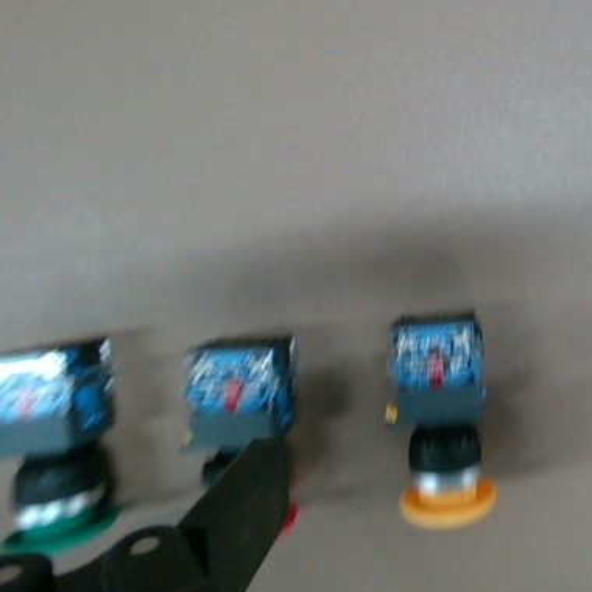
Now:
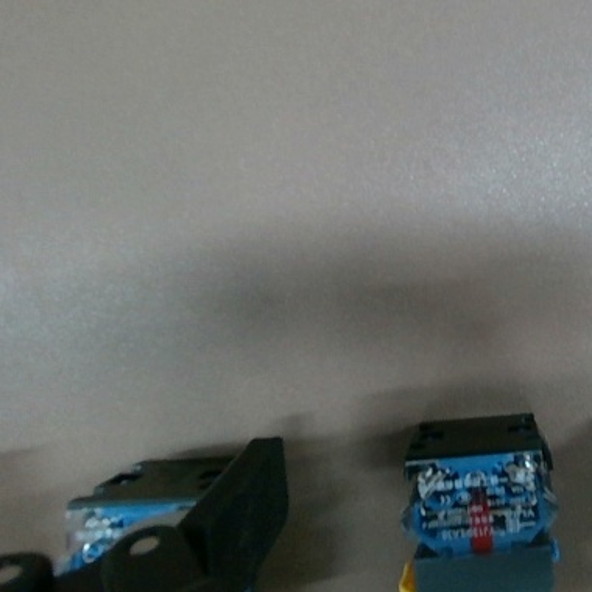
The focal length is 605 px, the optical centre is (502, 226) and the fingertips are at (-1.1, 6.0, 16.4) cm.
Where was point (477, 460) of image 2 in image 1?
[435, 329]
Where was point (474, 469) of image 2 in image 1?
[432, 335]
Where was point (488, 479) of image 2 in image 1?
[440, 342]
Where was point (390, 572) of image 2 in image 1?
[379, 408]
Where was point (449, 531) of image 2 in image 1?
[416, 373]
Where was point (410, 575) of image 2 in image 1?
[393, 401]
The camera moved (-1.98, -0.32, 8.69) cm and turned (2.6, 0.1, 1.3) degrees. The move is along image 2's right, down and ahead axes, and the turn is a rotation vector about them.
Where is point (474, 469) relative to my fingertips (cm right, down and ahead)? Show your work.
Same point in image 1: (432, 335)
Lens distortion: small
With the camera's turn undone = (432, 335) rotated by (-2.6, -0.1, -1.3) degrees = (433, 365)
Shift in y = 365 - 469 = -104 px
Pixels from centre = 365 - 226 = 139 px
Depth = (focal length × move down - pixels from centre × move ahead) / shift = (605 × (-0.32) - 139 × 8.69) / (-104) = (-193.6 - 1207.91) / (-104) = -1401.51 / (-104) = 13.5 cm
Right of the camera = (x - centre x) × depth / focal length = (474 - 502) × 13.5 / 605 = -0.6 cm
Down from the camera = (y - centre y) × depth / focal length = (469 - 226) × 13.5 / 605 = 5.4 cm
From the fingertips = (right, down, depth) - fingertips = (-0.6, 5.4, 13.5) - (-1.1, 6.0, 16.4) = (0.5, -0.6, -2.9) cm
Between the fingers? maybe
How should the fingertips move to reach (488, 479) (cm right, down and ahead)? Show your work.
Same point in image 1: (440, 342)
Lens distortion: small
With the camera's turn undone = (440, 342) rotated by (-2.6, -0.1, -1.3) degrees = (441, 372)
Shift in y = 372 - 479 = -107 px
Pixels from centre = 372 - 226 = 146 px
Depth = (focal length × move down - pixels from centre × move ahead) / shift = (605 × (-0.32) - 146 × 8.69) / (-107) = (-193.6 - 1268.74) / (-107) = -1462.34 / (-107) = 13.7 cm
Right of the camera = (x - centre x) × depth / focal length = (488 - 502) × 13.7 / 605 = -0.3 cm
Down from the camera = (y - centre y) × depth / focal length = (479 - 226) × 13.7 / 605 = 5.7 cm
From the fingertips = (right, down, depth) - fingertips = (-0.3, 5.7, 13.7) - (-1.1, 6.0, 16.4) = (0.8, -0.3, -2.7) cm
Between the fingers? maybe
